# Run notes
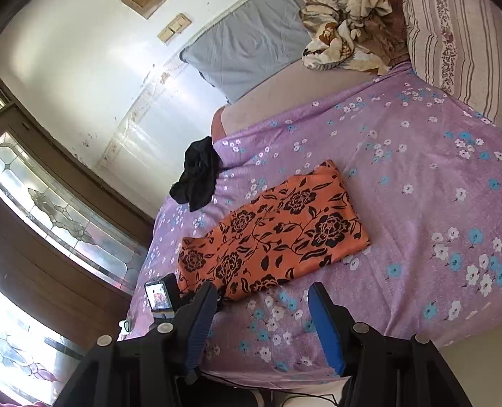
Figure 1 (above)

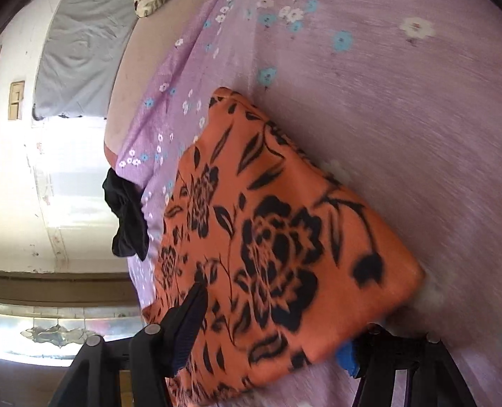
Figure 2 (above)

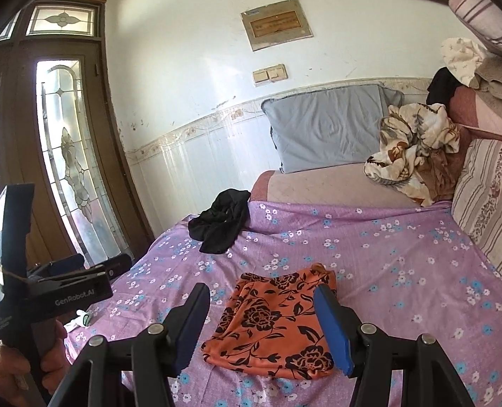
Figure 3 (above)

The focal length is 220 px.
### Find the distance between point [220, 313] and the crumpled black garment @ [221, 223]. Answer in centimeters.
44.8

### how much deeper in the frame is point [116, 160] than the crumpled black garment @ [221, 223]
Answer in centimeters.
33.7

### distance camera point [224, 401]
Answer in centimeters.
24.7

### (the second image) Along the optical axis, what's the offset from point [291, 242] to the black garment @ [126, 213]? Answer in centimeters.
52.8

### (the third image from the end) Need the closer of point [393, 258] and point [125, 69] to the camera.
point [393, 258]

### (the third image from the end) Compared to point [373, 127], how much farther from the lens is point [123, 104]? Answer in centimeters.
53.7

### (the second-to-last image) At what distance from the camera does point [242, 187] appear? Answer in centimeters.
13.8

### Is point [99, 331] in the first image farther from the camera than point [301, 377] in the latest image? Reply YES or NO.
YES

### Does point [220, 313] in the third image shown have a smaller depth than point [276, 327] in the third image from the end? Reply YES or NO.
NO

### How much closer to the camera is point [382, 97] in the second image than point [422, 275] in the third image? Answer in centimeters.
29.7

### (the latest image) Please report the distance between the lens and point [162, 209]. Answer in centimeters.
146.5

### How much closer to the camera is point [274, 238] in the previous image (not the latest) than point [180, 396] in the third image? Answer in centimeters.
15.8

